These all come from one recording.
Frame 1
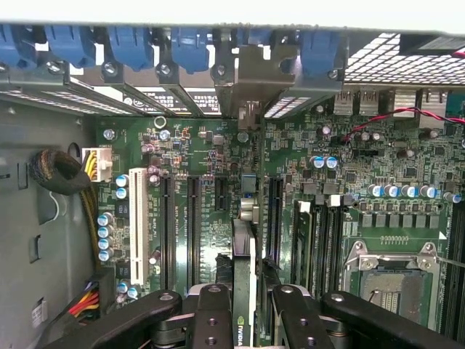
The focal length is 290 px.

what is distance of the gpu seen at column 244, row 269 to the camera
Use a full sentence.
In camera coordinates, the gpu seen at column 244, row 269 has a depth of 13.7 cm.
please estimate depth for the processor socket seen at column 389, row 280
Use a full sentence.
In camera coordinates, the processor socket seen at column 389, row 280 has a depth of 22.3 cm.
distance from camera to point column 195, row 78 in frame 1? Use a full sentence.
By my estimate, point column 195, row 78 in frame 1 is 10.7 cm from the camera.
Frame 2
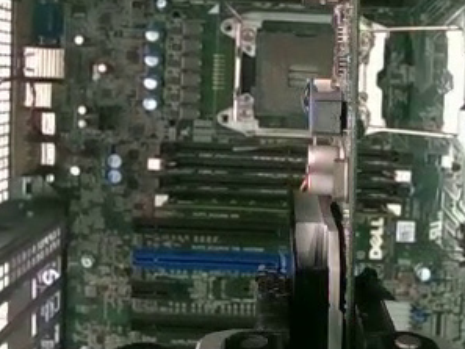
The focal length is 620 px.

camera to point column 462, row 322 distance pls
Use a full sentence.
The range from the camera to point column 462, row 322 is 38.9 cm.
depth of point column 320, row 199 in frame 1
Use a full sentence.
Looking through the camera, point column 320, row 199 in frame 1 is about 20.0 cm away.
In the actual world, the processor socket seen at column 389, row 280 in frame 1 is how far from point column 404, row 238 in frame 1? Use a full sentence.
The actual distance between the processor socket seen at column 389, row 280 in frame 1 and point column 404, row 238 in frame 1 is close to 3.5 cm.
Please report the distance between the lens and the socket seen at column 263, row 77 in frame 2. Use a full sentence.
The socket seen at column 263, row 77 in frame 2 is at a depth of 37.2 cm.
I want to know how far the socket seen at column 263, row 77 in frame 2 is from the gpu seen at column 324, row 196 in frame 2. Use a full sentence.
distance from the socket seen at column 263, row 77 in frame 2 to the gpu seen at column 324, row 196 in frame 2 is roughly 22.5 cm
